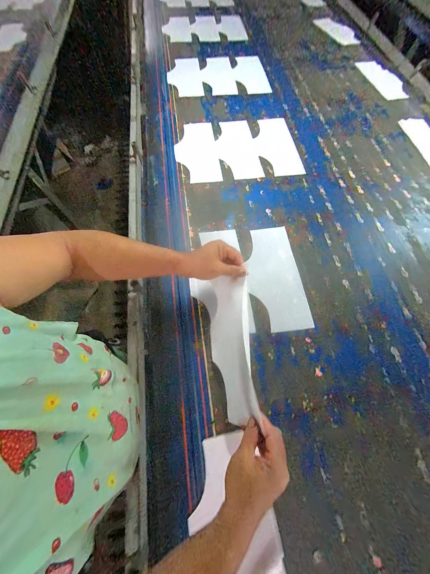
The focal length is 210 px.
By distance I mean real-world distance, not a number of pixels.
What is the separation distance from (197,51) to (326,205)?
109.1 centimetres

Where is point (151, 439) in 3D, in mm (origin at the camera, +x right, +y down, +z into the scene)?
(-144, 337, 486)

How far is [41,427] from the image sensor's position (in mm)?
231

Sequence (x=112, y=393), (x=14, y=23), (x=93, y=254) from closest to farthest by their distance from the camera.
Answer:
(x=112, y=393) < (x=93, y=254) < (x=14, y=23)

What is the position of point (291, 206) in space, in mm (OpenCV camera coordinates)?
(254, -273, 683)

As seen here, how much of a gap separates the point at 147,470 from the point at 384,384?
1.844 feet

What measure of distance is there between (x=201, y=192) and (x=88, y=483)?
2.309 feet

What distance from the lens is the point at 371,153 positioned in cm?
77.8

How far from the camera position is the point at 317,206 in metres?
0.683

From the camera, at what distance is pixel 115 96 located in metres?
1.447

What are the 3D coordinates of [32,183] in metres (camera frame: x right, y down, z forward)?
(-0.805, -0.464, 0.878)

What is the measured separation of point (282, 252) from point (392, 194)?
48.4 cm

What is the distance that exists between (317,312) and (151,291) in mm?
445

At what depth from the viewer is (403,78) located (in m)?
0.998

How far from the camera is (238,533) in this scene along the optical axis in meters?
0.303

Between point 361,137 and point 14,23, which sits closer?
point 361,137

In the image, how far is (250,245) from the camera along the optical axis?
615 millimetres

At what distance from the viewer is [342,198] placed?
2.288 ft

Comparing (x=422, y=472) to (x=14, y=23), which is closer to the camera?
(x=422, y=472)

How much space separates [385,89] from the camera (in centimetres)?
96.1

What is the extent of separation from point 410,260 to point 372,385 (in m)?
0.390

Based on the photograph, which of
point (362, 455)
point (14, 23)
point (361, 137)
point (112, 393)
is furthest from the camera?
point (14, 23)

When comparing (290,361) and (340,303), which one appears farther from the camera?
(340,303)
